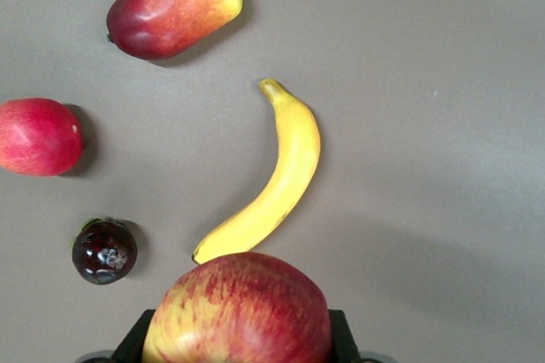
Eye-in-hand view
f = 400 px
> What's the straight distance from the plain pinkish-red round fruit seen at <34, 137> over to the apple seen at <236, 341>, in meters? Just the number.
0.31
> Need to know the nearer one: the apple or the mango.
apple
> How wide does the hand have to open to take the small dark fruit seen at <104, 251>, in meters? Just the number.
0.06
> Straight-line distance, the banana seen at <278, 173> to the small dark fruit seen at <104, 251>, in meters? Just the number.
0.18
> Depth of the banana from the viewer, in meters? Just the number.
0.36
